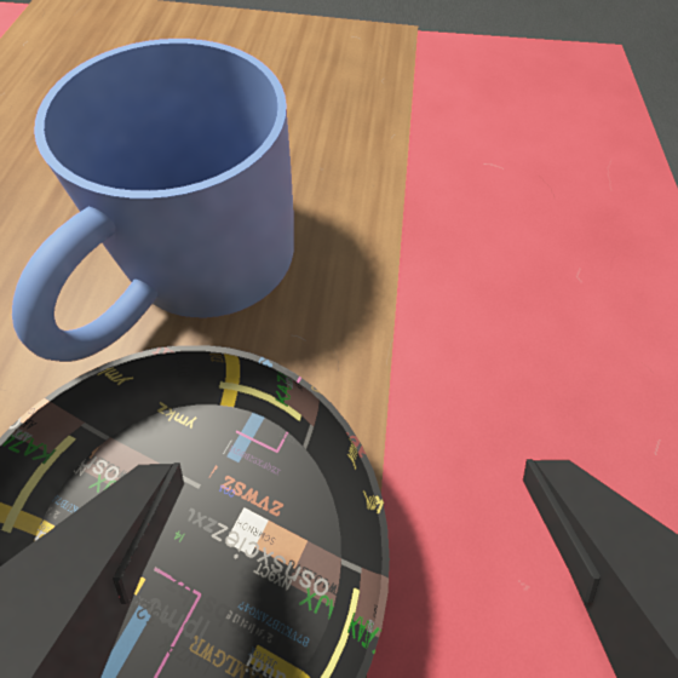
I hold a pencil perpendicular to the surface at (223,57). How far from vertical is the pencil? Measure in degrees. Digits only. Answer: 89
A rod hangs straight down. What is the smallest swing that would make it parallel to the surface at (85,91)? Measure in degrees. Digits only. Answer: 0
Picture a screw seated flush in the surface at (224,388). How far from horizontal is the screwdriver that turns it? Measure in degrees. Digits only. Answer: 33
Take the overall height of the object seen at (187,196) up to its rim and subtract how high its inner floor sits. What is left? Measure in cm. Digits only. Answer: 6.2
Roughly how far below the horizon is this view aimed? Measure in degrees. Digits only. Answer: 62
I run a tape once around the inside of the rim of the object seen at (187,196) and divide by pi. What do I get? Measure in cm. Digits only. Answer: 6.9
